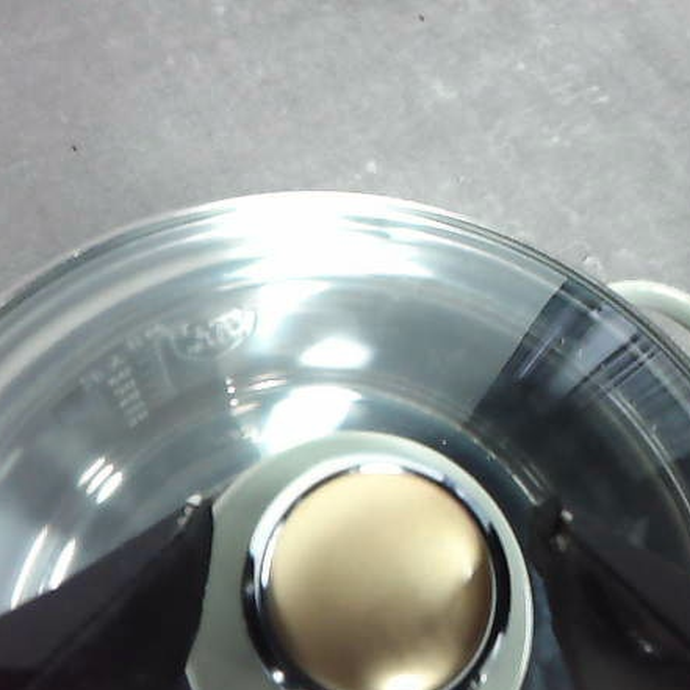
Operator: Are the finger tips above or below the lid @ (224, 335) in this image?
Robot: Below.
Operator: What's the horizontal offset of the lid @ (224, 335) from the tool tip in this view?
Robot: 0.048 metres left.
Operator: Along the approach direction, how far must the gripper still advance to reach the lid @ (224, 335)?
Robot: 0.105 metres.
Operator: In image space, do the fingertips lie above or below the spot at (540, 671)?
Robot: Above.
